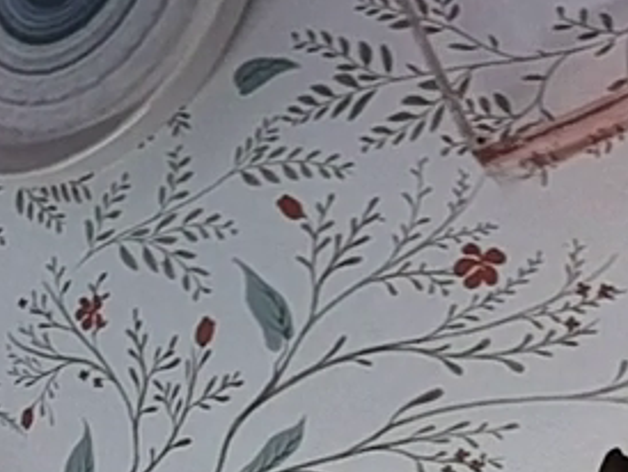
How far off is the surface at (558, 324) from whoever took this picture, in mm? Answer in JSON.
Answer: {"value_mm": 219}
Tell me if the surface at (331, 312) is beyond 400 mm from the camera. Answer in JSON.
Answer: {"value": false}
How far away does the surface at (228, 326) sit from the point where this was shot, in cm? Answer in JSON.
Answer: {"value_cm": 25.5}
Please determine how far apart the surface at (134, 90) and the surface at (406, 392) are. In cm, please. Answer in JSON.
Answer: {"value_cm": 13.8}
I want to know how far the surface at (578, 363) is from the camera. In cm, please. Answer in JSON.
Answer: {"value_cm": 21.6}
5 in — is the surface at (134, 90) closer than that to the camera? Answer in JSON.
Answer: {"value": false}
